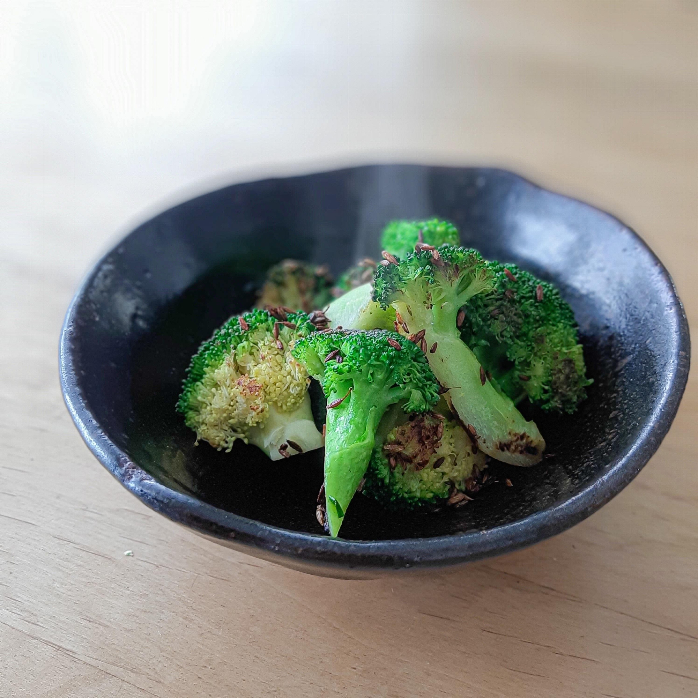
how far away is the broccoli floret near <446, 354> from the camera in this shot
23.7 centimeters

